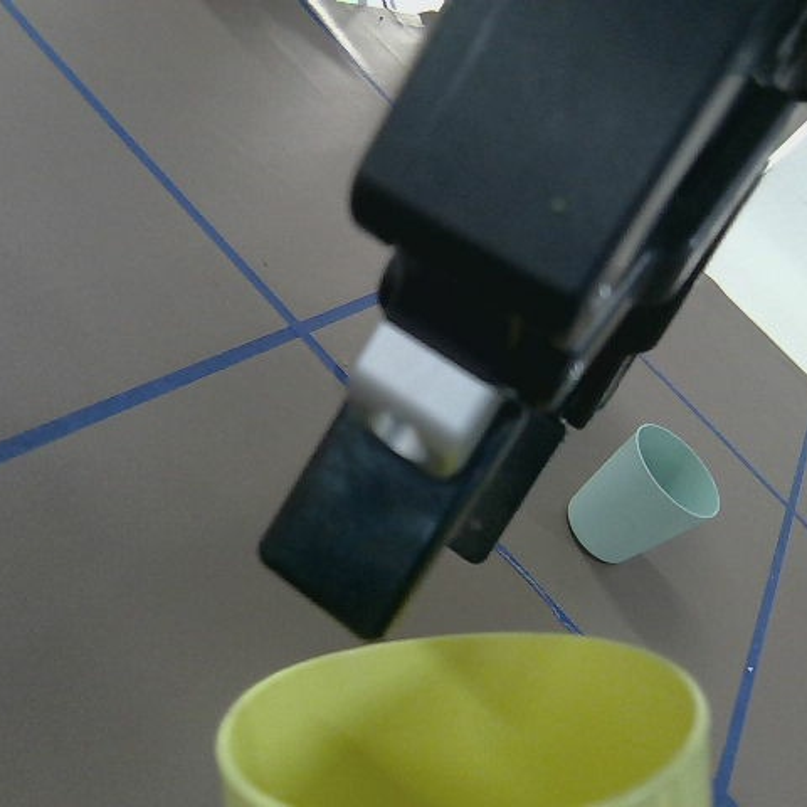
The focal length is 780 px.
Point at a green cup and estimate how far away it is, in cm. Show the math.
Pixel: (651, 491)
Opposite edges: (594, 554), (695, 453)
Span in the image = sqrt((695 - 594)^2 + (554 - 453)^2) = 143 px
Real span ≈ 10.3 cm
Distance = focal length * real span / span in the image = 780 * 10.3 / 143 = 56.2 cm
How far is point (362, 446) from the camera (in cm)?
9.4
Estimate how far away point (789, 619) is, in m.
0.664
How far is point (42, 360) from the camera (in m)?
0.398
